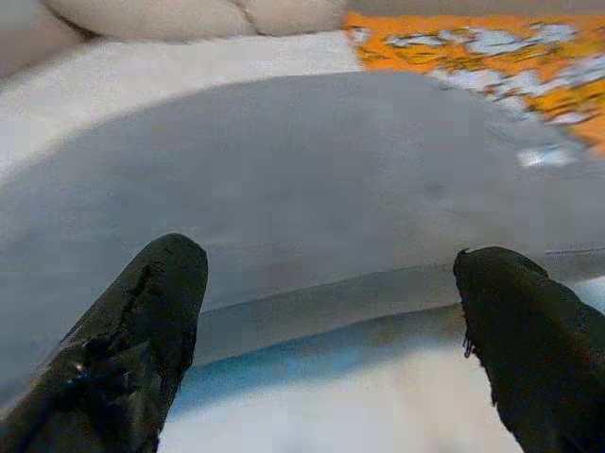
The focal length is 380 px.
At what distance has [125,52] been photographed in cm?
89.0

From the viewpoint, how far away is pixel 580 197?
206 mm

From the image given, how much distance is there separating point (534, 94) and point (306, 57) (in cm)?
44.2

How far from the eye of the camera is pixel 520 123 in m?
0.24

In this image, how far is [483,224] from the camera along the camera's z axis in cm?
19.9

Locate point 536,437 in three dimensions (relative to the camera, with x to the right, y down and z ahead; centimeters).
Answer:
(4.2, 3.8, 6.9)

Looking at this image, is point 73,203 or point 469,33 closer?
point 73,203

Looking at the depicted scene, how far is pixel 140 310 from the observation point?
0.218 feet

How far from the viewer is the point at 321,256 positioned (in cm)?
18.4

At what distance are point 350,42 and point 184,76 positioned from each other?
38.1 centimetres

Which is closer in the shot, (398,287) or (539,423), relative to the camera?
(539,423)

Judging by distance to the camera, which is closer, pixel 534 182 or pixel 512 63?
pixel 534 182

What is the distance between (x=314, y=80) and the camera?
10.84 inches

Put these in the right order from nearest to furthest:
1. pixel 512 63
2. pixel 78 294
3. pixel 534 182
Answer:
1. pixel 78 294
2. pixel 534 182
3. pixel 512 63

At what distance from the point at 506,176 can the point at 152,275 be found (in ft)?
0.65

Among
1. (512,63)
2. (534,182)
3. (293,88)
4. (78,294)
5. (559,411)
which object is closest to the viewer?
(559,411)

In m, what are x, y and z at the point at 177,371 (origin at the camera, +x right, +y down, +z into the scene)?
(-0.024, 0.029, 0.074)

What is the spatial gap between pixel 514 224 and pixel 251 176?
139mm

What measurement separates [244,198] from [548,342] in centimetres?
14.6

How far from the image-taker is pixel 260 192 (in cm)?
19.2

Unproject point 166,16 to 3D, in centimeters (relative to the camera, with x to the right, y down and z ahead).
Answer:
(-33.5, -51.0, 94.2)

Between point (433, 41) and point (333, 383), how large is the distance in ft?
2.66

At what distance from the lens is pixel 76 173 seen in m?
0.20
